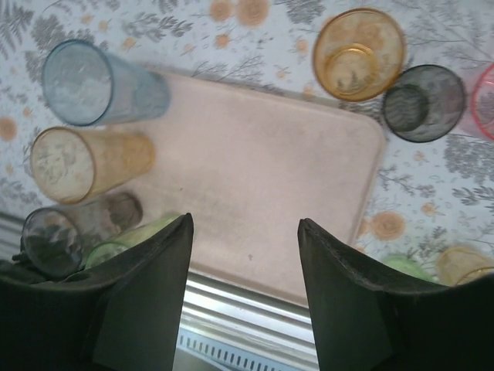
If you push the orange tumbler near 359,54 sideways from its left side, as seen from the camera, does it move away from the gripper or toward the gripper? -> away from the gripper
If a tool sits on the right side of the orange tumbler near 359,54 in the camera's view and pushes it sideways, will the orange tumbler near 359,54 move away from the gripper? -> no
